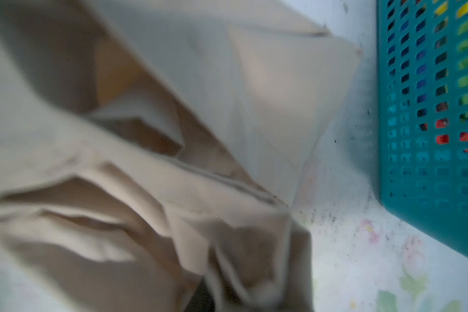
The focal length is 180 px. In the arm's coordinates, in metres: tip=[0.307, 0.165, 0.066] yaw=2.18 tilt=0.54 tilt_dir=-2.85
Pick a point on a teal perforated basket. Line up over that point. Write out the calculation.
Teal perforated basket: pixel (436, 176)
Going straight down, the gripper lands at: (230, 227)
Gap right in the picture ≈ 0.145 m
Gap up in the picture ≈ 0.040 m
Picture right, in the arm's axes = (cos(yaw), sin(yaw)) = (cos(2.18), sin(2.18)) = (-0.572, 0.820)
Picture up, in the arm's axes = (-sin(yaw), cos(yaw)) = (-0.820, -0.572)
Move = gap right × picture right + gap up × picture up = 0.145 × (-0.572, 0.820) + 0.040 × (-0.820, -0.572) = (-0.116, 0.096) m
New position = tip + move = (0.307, 0.165) + (-0.116, 0.096) = (0.191, 0.261) m
Distance to move = √((-0.116)² + 0.096²) = 0.151 m
Lined up before the move (within 0.02 m)? 0.151 ≥ 0.02, so no
